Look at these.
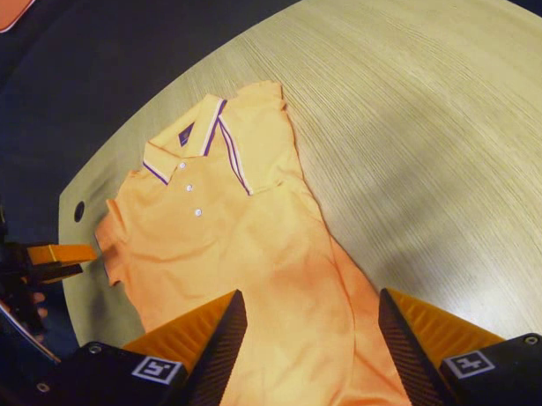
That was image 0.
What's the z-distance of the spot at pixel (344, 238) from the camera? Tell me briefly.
Its depth is about 10.3 in.
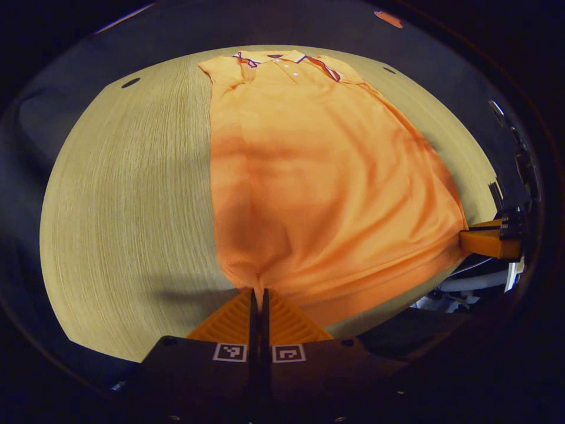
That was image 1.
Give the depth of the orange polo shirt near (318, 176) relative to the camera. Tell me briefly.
Depth: 7.2 in.
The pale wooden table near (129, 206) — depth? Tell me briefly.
5.8 in from the camera.
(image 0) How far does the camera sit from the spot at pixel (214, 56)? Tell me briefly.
I'd say 19.2 in.
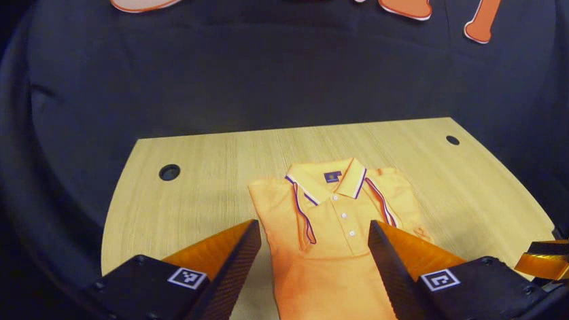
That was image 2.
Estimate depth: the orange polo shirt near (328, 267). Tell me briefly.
Close to 12.9 in.
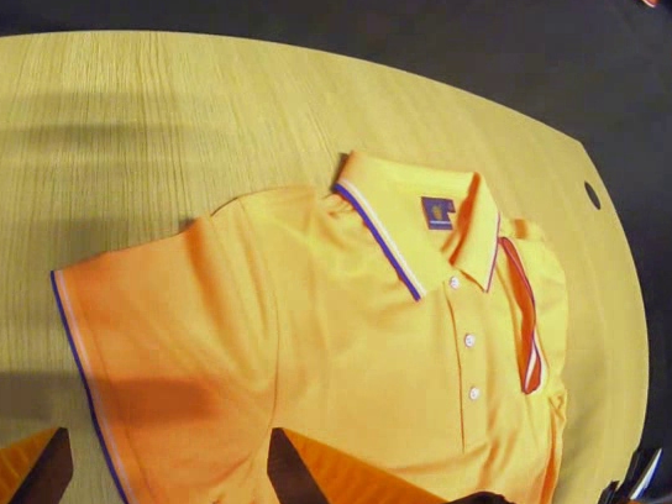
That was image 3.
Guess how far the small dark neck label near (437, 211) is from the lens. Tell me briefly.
I'd say 13.4 in.
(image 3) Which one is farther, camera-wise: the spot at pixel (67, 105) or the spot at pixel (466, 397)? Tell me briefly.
the spot at pixel (466, 397)
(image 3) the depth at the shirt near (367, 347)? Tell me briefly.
About 10.0 in.
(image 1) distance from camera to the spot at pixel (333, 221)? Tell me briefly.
I'd say 6.6 in.
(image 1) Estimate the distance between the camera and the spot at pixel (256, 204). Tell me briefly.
Somewhere near 6.5 in.
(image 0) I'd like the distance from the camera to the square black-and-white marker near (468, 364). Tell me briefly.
It's 2.3 in away.
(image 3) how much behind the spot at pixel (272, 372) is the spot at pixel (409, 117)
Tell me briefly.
Close to 6.8 in.
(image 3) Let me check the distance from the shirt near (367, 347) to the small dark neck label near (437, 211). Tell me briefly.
6.0 in or so.
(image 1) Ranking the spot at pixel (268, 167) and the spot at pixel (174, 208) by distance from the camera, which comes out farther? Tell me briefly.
The spot at pixel (268, 167) is deeper.
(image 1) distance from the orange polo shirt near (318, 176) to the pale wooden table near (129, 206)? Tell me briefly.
I get 7.8 in.
